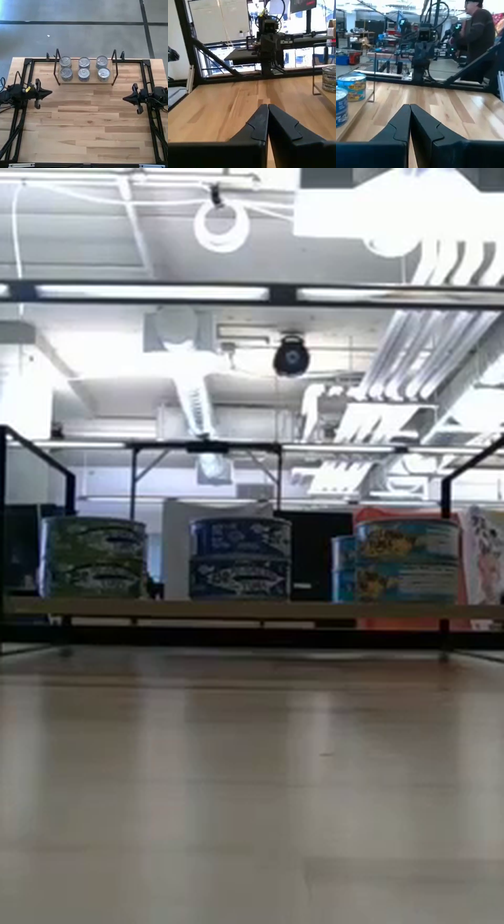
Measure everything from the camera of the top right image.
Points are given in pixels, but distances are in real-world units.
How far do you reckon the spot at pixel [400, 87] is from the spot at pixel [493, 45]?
Approx. 18 in

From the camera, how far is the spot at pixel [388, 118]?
Approx. 18 in

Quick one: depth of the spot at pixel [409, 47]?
Approx. 23 in

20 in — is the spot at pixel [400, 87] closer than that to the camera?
No

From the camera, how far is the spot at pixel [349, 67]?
Approx. 152 in

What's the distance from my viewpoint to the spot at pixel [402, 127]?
Approx. 3 in

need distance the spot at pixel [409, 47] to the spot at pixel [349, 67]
Approx. 148 in

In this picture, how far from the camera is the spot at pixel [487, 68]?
Approx. 32 in

